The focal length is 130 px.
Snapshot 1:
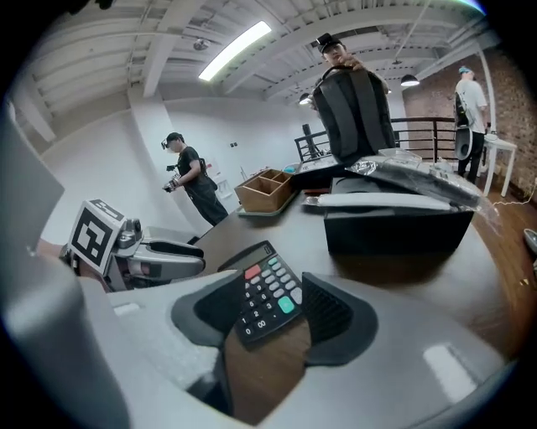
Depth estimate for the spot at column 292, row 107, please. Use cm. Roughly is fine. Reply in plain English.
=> The spot at column 292, row 107 is at a depth of 460 centimetres.
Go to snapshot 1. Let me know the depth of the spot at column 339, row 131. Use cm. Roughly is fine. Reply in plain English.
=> Relative to the camera, the spot at column 339, row 131 sits at a depth of 44 centimetres.
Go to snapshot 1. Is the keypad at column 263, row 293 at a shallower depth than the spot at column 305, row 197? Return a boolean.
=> true
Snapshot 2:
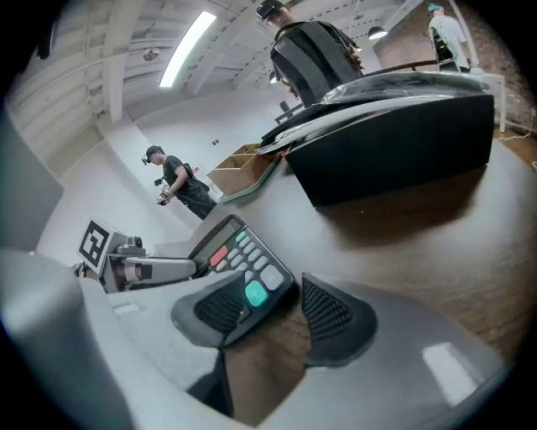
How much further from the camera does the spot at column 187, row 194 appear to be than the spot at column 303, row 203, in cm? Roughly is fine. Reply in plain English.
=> Compared with the spot at column 303, row 203, the spot at column 187, row 194 is farther from the lens by 123 centimetres.
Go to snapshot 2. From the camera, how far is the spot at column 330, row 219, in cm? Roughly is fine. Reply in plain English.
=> Seen from the camera, the spot at column 330, row 219 lies at a depth of 15 centimetres.
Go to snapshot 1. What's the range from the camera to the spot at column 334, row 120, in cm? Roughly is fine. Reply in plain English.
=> The image puts the spot at column 334, row 120 at a depth of 43 centimetres.
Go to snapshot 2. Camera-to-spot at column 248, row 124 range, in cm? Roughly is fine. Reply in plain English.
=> The spot at column 248, row 124 appears at a camera distance of 332 centimetres.
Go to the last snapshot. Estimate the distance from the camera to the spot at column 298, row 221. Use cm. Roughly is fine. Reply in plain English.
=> The spot at column 298, row 221 sits 18 centimetres from the camera.
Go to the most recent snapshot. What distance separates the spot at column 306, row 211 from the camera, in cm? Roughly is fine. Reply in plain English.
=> The distance from the camera to the spot at column 306, row 211 is 18 centimetres.
